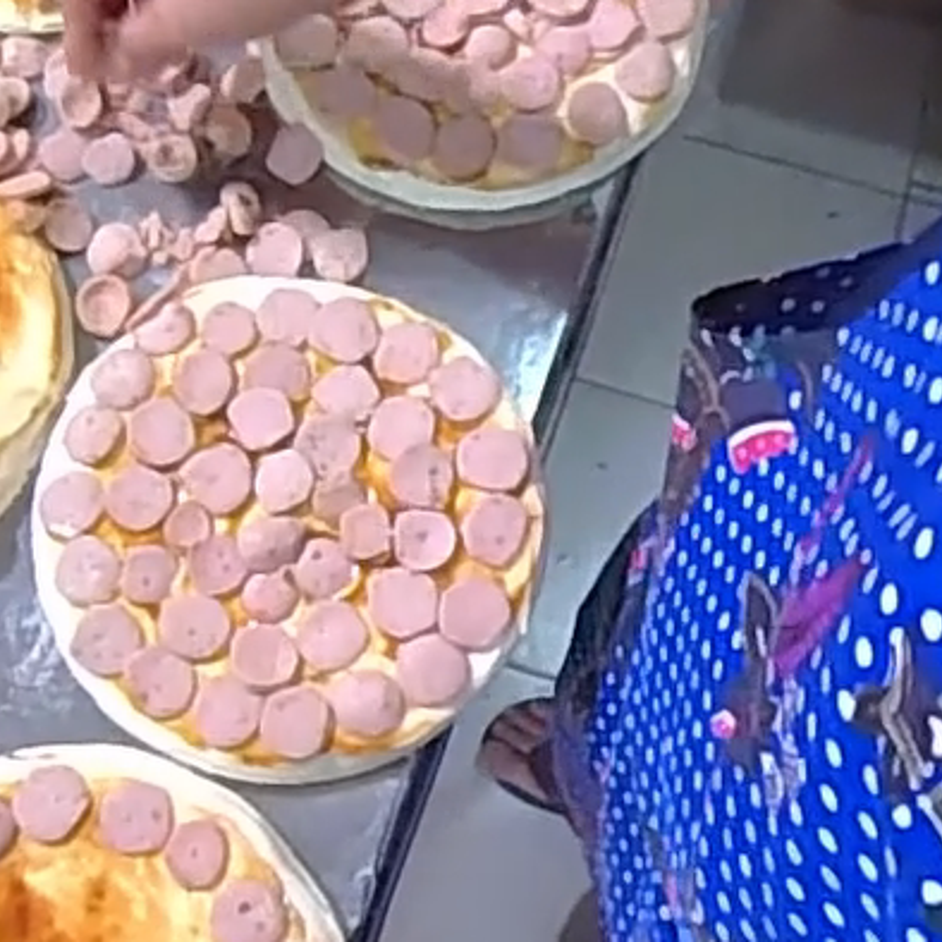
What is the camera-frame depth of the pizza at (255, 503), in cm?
54.1
